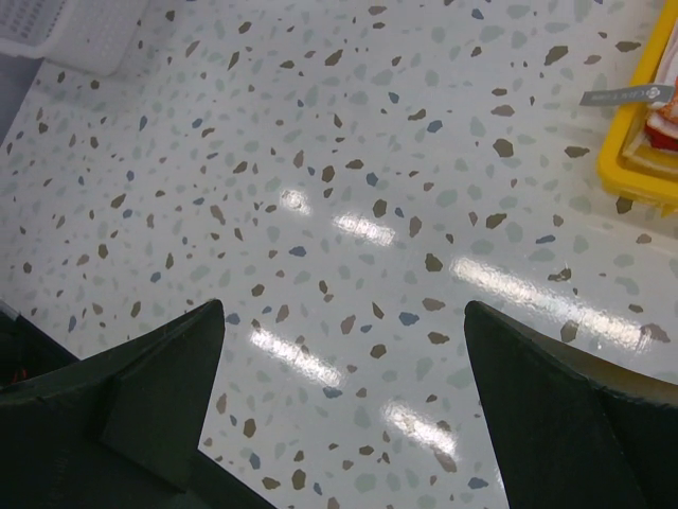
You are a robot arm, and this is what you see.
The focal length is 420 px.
Centering the tool tip on the yellow tray at pixel <653, 190> calls for a sideways translation of 22 centimetres right.
I need to move sideways to line up with the grey label tag at pixel <650, 92>, and the move is 21 centimetres right.
The grey label tag at pixel <650, 92> lies ahead of the gripper tips, along the gripper axis, by 19 centimetres.
The remaining forward travel before the fingers are even with the yellow tray at pixel <653, 190> is 14 centimetres.
